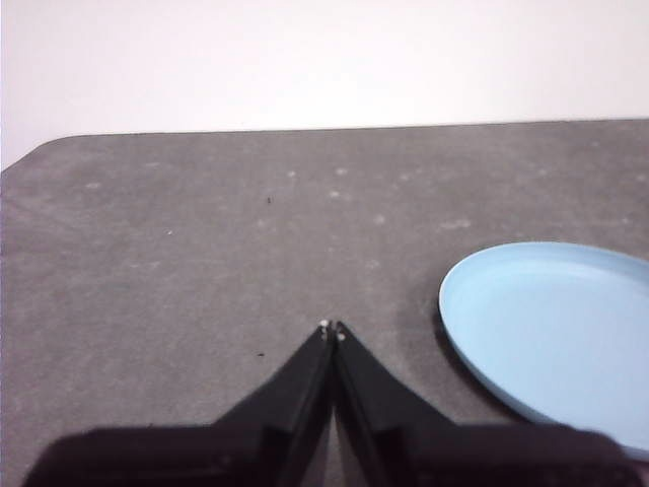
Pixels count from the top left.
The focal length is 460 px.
Q1. Check: the spot at x=372, y=269 nearer than 160 millimetres to camera? (yes/no)
A1. no

Q2. Check: the spot at x=317, y=274 nearer than 200 millimetres to camera? (yes/no)
A2. no

Q3. Check: the spot at x=574, y=186 nearer than 230 millimetres to camera? (yes/no)
A3. no

Q4. Check: the spot at x=66, y=117 nearer than 1500 millimetres to camera? (yes/no)
A4. yes

